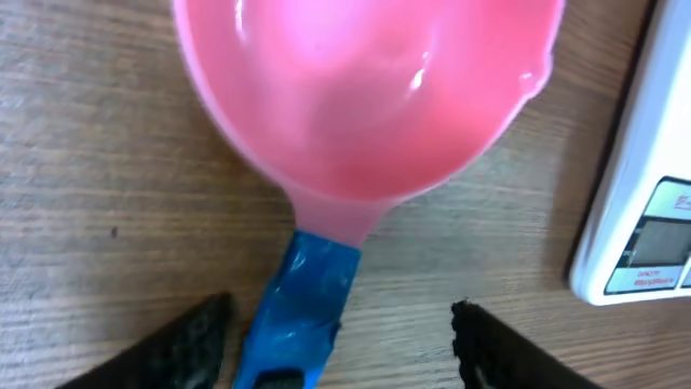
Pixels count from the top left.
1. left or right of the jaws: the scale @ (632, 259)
right
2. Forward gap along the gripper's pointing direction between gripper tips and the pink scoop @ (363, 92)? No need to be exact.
approximately 2 cm
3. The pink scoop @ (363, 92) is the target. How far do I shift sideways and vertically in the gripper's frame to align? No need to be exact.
right by 1 cm, then up by 6 cm
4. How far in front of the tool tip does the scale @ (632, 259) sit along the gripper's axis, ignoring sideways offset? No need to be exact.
approximately 5 cm
